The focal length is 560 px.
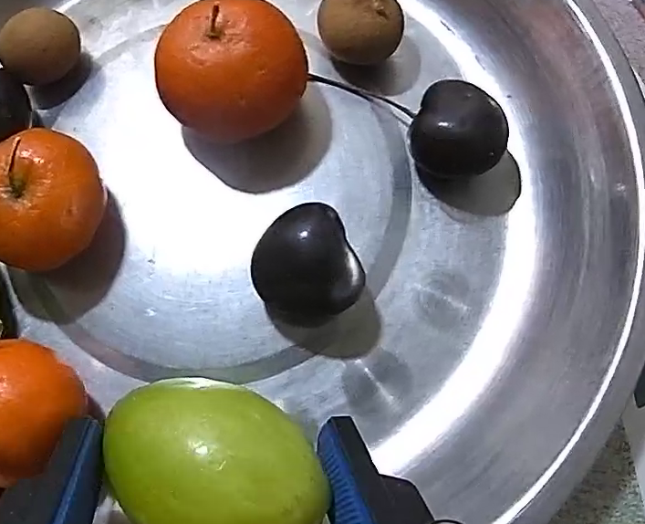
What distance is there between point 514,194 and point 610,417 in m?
0.07

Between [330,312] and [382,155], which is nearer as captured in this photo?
[330,312]

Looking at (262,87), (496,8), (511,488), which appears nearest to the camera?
(511,488)

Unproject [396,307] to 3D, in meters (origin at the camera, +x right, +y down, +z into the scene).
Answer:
(0.019, 0.011, 0.144)

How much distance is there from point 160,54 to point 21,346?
80mm

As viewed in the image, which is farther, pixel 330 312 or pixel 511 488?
pixel 330 312

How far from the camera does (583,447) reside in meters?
0.10

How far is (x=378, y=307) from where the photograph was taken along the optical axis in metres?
0.14

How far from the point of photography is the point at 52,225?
0.12 metres

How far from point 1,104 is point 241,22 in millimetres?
72

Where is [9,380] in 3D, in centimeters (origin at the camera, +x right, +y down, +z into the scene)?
(-6.8, 2.6, 10.6)

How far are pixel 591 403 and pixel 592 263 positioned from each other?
0.04 m

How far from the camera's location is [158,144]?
0.508ft

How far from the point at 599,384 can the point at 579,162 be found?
59mm

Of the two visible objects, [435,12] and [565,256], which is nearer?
[565,256]

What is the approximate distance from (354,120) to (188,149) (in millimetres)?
48

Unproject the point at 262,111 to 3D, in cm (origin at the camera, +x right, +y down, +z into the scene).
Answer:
(-1.4, -3.7, 13.3)

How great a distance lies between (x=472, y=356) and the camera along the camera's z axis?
5.49 inches

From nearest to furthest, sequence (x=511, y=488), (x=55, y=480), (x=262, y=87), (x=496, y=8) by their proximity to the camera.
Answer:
(x=55, y=480) → (x=511, y=488) → (x=262, y=87) → (x=496, y=8)

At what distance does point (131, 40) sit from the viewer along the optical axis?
0.16 meters

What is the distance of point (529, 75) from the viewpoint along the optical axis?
0.15 meters

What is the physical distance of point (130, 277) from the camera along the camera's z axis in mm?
145

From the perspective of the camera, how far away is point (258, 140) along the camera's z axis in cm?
15.5
